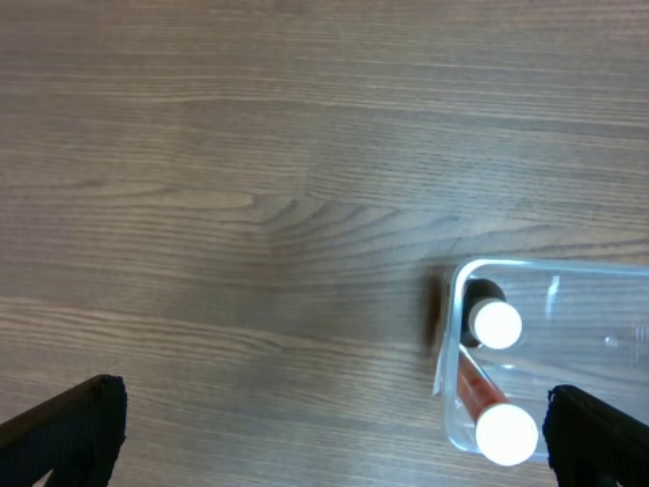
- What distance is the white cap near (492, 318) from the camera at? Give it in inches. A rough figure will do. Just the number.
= 11
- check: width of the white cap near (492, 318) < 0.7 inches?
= no
